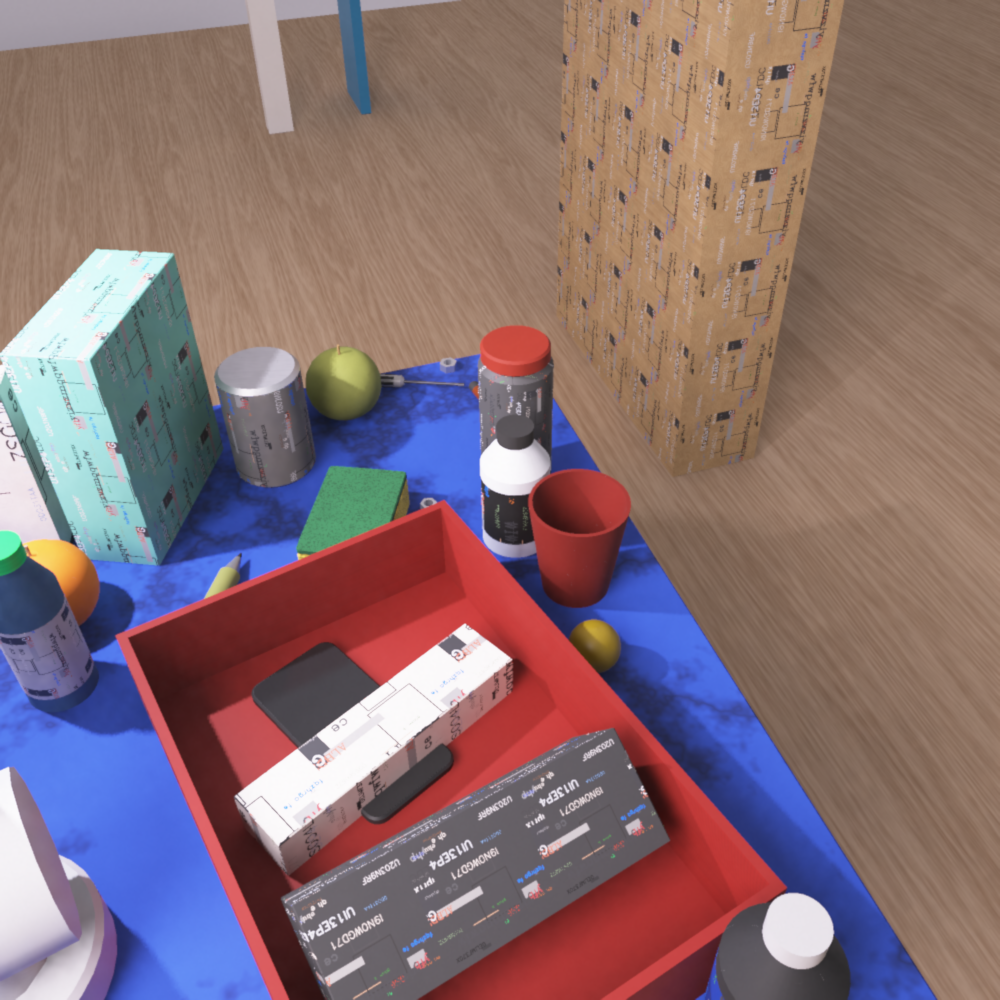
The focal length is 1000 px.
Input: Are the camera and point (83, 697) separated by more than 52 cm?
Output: Yes.
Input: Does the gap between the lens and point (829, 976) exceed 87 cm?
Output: No.
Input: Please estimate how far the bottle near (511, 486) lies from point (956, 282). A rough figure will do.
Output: 234 cm.
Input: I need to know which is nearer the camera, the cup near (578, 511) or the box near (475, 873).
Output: The box.
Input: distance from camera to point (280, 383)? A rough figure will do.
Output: 85 cm.
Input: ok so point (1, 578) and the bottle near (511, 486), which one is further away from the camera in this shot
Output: The bottle near (511, 486).
